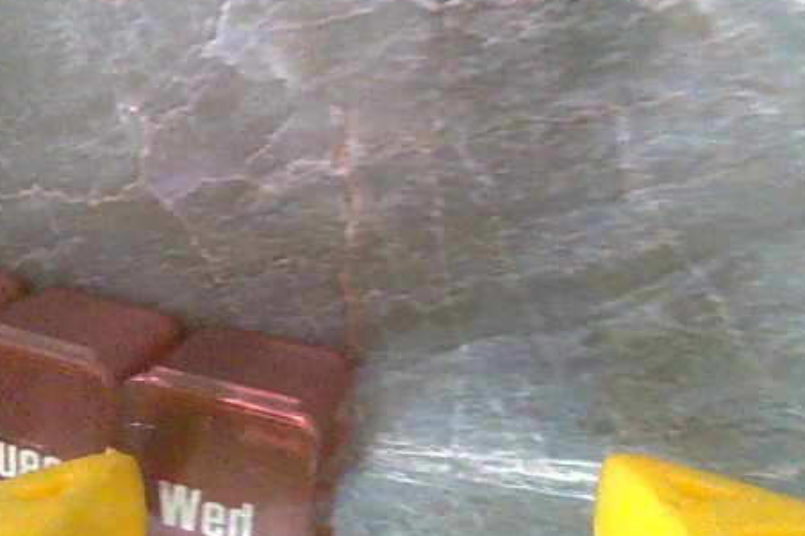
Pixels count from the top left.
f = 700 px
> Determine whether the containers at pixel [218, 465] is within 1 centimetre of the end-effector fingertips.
No.
